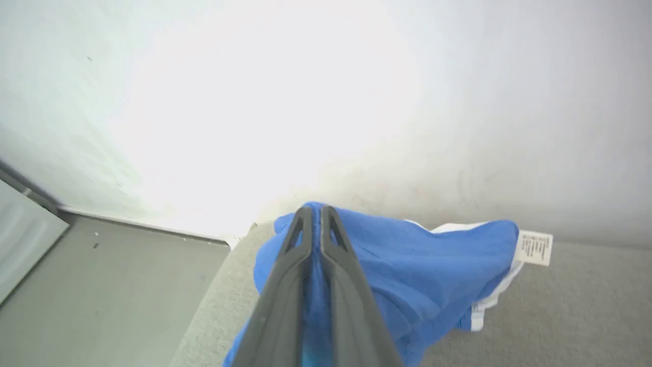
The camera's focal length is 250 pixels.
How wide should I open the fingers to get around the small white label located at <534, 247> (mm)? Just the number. 29
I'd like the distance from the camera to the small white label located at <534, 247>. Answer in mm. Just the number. 211
